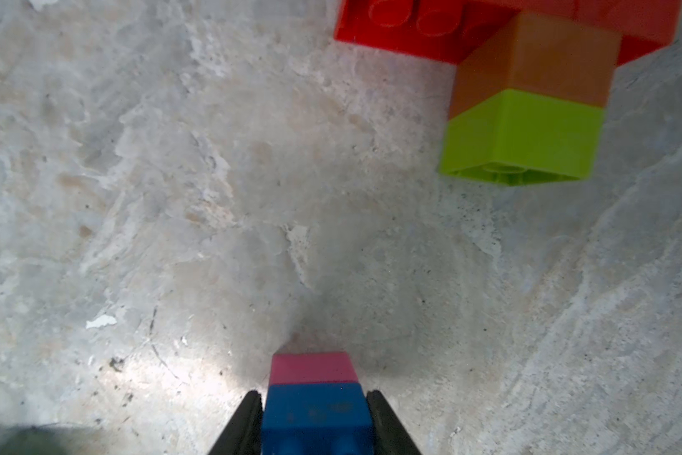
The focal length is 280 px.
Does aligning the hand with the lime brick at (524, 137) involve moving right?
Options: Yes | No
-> Yes
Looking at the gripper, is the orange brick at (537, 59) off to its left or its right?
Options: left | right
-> right
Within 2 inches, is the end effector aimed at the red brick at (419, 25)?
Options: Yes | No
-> No
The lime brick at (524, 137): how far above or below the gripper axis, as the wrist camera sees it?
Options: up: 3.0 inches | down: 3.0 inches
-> up: 3.0 inches
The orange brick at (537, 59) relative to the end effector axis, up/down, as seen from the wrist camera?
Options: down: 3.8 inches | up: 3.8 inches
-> up: 3.8 inches
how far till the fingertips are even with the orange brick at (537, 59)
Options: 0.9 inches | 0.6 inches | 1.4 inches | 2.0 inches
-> 1.4 inches
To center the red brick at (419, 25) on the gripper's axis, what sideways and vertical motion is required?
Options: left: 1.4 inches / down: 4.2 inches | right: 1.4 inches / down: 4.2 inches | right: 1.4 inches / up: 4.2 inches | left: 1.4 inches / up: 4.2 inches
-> right: 1.4 inches / up: 4.2 inches
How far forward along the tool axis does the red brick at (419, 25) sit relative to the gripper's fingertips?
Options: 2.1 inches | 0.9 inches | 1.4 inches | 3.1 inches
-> 2.1 inches
